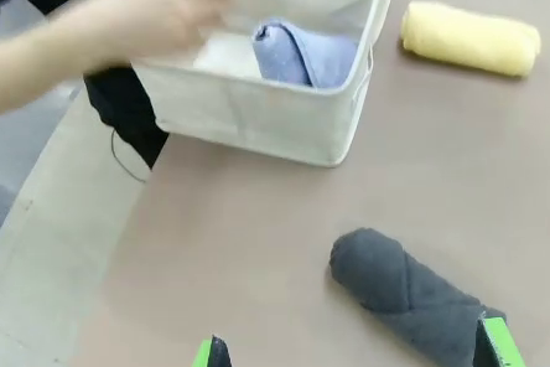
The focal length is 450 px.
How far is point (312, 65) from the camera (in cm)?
50.3
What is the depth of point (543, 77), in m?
0.661
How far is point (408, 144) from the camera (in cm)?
60.1
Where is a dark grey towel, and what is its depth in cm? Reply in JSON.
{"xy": [408, 296], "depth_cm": 44.0}
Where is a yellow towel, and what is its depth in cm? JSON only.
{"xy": [440, 32], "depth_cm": 61.3}
